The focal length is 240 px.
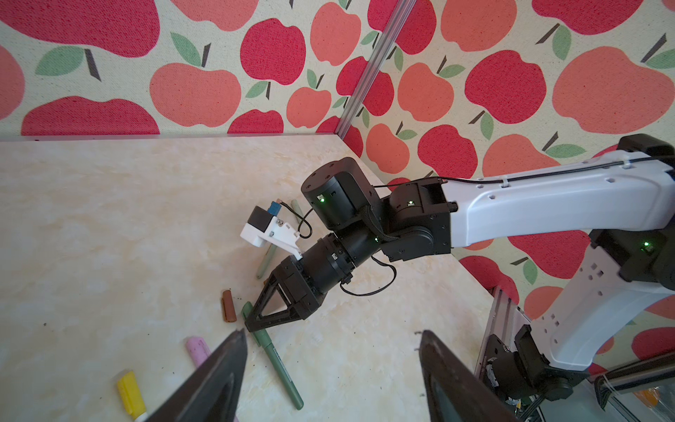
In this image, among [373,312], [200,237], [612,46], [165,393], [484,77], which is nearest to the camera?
[165,393]

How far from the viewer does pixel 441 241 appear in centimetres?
25.8

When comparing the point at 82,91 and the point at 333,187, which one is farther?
the point at 82,91

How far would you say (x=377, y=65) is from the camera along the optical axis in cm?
80.4

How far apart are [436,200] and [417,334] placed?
304 mm

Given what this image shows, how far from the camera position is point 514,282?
0.69m

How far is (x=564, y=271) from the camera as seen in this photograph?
608mm

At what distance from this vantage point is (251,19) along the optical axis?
495 mm

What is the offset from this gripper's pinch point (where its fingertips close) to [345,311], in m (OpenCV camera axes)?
(0.024, 0.123, 0.322)

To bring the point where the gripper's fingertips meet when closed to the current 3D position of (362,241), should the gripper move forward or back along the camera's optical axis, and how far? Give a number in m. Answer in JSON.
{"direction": "forward", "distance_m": 0.196}

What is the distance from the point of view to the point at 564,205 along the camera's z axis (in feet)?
0.75

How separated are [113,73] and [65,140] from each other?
129 mm

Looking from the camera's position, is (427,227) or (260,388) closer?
(427,227)

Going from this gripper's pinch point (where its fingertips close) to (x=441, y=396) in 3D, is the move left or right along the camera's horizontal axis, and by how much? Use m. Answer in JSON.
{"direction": "right", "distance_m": 0.037}

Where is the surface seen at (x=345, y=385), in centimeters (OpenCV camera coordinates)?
(1.8, 23.9, 33.6)

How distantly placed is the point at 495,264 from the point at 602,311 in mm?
440

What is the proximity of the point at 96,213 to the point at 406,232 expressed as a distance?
1.387 feet

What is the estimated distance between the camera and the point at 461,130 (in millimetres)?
693

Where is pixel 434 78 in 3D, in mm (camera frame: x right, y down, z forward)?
(308, -360, 712)

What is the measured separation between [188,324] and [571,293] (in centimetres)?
51.4

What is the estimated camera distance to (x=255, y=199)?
1.616ft

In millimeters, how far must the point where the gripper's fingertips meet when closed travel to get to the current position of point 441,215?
194

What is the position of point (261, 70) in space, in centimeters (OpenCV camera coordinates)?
(-17.4, -31.1, 58.2)

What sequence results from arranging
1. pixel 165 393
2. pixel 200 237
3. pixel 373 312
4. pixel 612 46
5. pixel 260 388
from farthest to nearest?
pixel 612 46 → pixel 373 312 → pixel 200 237 → pixel 260 388 → pixel 165 393

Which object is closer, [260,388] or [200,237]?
[260,388]

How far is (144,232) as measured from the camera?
1.142 feet

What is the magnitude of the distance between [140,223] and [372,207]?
0.35 m
